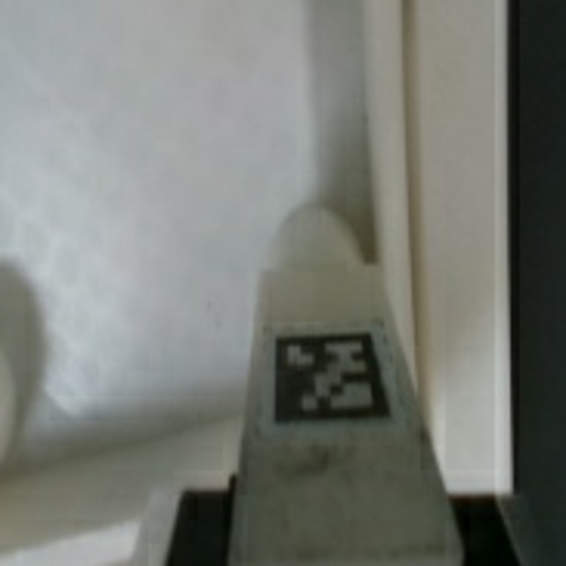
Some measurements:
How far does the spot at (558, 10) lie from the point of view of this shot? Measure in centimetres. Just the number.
13.5
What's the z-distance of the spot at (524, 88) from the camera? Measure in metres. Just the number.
0.139
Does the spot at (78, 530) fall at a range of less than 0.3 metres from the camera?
yes
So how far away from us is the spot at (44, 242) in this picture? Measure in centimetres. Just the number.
14.8
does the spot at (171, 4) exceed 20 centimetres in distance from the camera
no
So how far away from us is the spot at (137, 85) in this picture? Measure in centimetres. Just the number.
13.8
